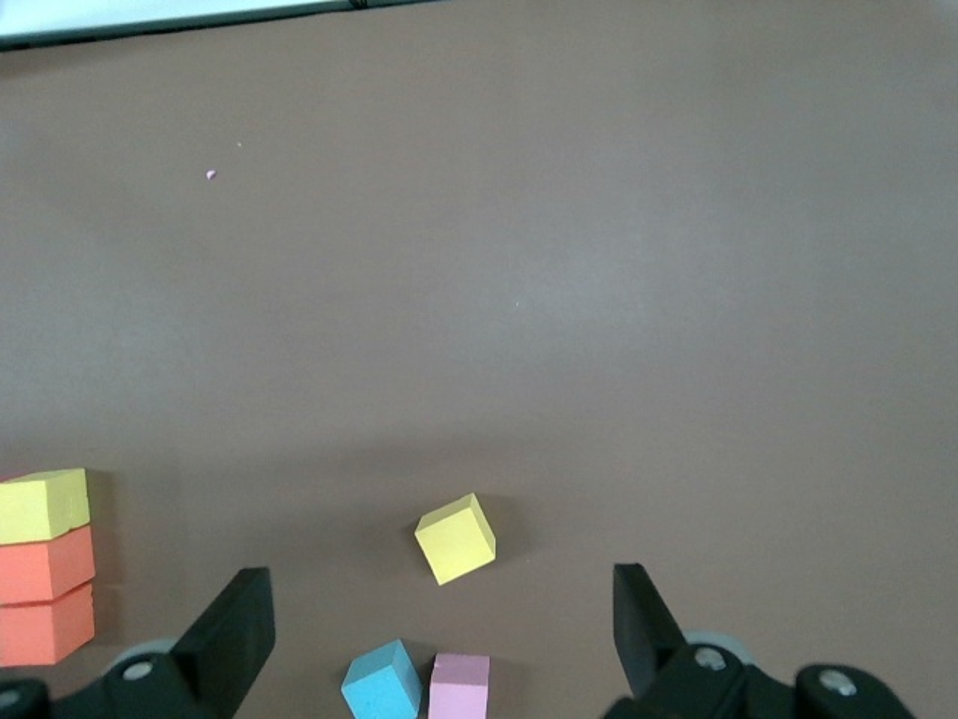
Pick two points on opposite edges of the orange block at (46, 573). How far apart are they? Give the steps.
Real size: about 5.9 cm
Opposite edges: (40, 543), (52, 598)
Size in pixels = sqrt((52 - 40)^2 + (598 - 543)^2) = 56 px
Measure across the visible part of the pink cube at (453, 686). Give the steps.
Real size: about 5.7 cm
Opposite edges: (431, 685), (486, 688)
Size in pixels = sqrt((486 - 431)^2 + (688 - 685)^2) = 55 px
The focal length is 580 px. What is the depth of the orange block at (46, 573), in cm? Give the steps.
Depth = focal length * real size / size in pixels = 580 * 5.9 / 56 = 61.1 cm
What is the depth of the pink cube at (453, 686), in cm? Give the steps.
Depth = focal length * real size / size in pixels = 580 * 5.7 / 55 = 60.1 cm
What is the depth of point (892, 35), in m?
0.606
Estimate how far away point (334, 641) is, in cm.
64.8
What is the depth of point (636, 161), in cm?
62.2
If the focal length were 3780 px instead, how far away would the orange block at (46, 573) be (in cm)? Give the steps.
Depth = focal length * real size / size in pixels = 3780 * 5.9 / 56 = 398.2 cm
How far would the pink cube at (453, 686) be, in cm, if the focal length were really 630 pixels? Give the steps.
Depth = focal length * real size / size in pixels = 630 * 5.7 / 55 = 65.3 cm
